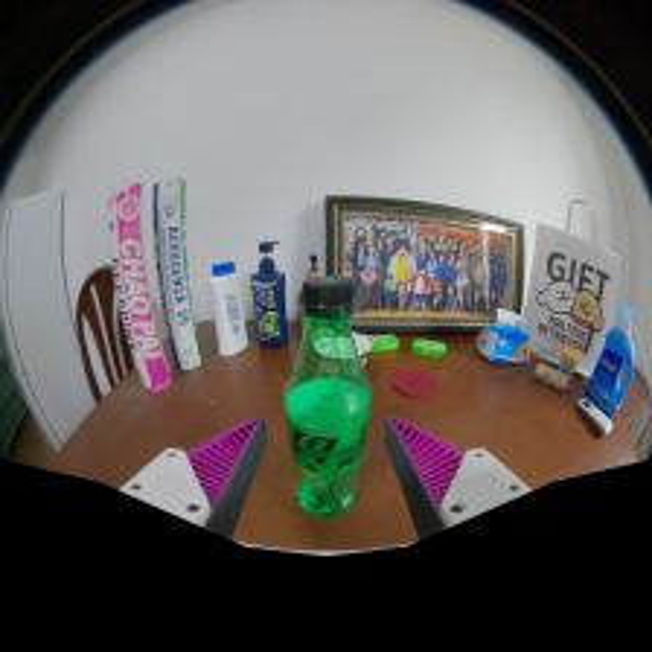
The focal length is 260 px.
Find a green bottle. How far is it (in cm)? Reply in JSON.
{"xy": [327, 394], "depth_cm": 15.5}
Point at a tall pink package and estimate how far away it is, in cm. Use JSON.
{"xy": [126, 260], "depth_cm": 31.1}
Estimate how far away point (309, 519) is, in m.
0.22
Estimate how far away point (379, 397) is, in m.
0.43
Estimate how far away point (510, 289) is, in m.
0.63
